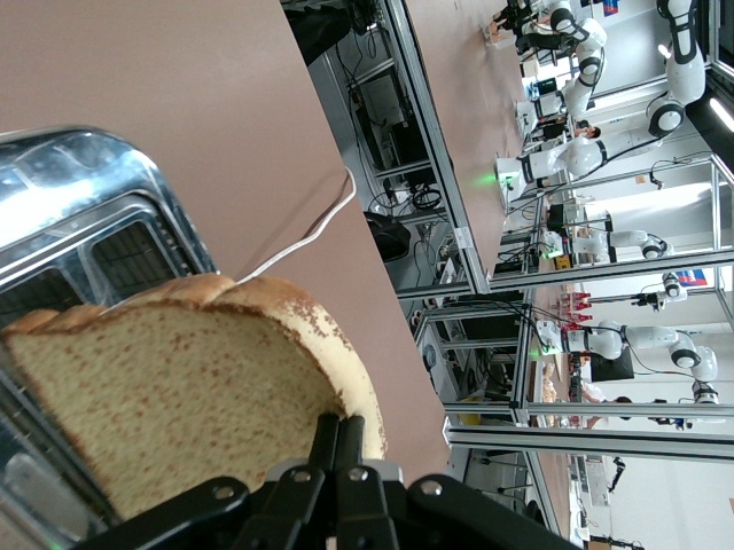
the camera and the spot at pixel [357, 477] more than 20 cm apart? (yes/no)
No.
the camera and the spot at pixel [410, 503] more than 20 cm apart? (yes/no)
No.
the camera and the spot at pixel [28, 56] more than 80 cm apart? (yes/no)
No.
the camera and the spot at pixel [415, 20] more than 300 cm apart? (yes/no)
No.
